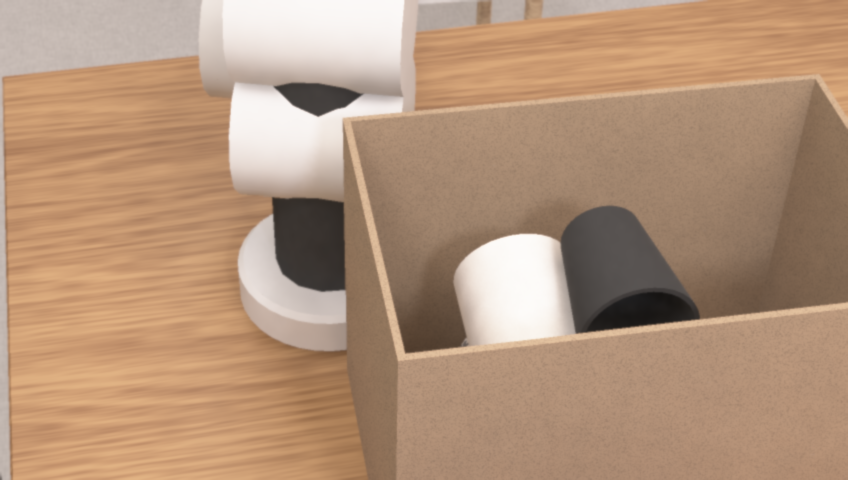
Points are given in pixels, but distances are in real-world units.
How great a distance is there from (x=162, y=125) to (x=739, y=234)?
1.625ft

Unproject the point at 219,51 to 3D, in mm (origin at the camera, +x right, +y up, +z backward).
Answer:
(-145, 134, -1038)

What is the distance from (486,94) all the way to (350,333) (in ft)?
1.197

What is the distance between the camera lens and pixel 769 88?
90.8 cm

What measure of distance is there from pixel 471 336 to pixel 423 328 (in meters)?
0.138

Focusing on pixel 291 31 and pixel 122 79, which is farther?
pixel 122 79

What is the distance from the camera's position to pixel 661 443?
2.644ft

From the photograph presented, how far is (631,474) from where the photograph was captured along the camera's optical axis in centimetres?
82.0

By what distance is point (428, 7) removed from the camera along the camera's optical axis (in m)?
2.985

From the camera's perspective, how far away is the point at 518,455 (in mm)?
790

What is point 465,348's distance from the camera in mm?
731

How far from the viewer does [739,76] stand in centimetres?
128.7

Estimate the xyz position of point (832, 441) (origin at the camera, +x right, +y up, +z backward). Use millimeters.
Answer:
(233, -115, -833)

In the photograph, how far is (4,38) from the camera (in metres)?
2.870

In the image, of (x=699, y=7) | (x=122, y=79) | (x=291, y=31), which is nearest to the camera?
(x=291, y=31)

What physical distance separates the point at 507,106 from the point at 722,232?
19.9 cm

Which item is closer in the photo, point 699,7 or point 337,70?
point 337,70
